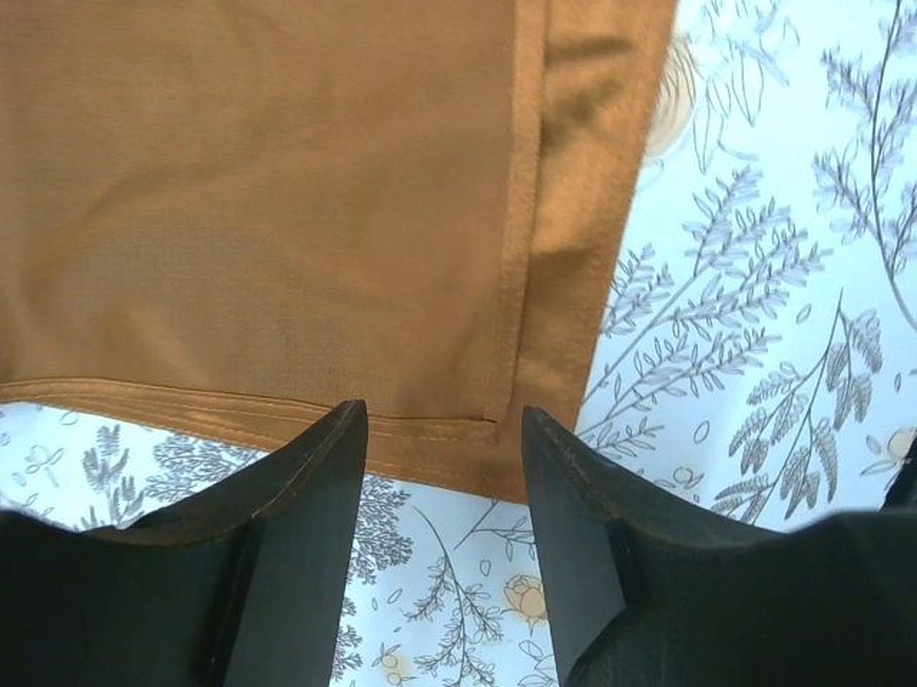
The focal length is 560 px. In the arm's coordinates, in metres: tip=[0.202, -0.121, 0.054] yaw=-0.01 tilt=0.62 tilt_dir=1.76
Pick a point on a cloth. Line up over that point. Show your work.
Cloth: at (281, 208)
Spot straight below the gripper: (460, 371)
Gap right in the image ~ -0.059 m
Gap up in the image ~ 0.053 m
Image right, in the arm's axes = (cos(yaw), sin(yaw)) = (cos(-0.01), sin(-0.01)) = (1.000, -0.010)
Image up, in the arm's axes = (-sin(yaw), cos(yaw)) = (0.010, 1.000)
Move = gap right * image right + gap up * image up = -0.059 * (1.000, -0.010) + 0.053 * (0.010, 1.000) = (-0.058, 0.054) m
Target = tip + move = (0.202, -0.121) + (-0.058, 0.054) = (0.144, -0.067) m
Length of the move = sqrt((-0.058)**2 + 0.054**2) = 0.079 m
Lined up before moving (within 0.02 m)? 0.079 >= 0.02, so no
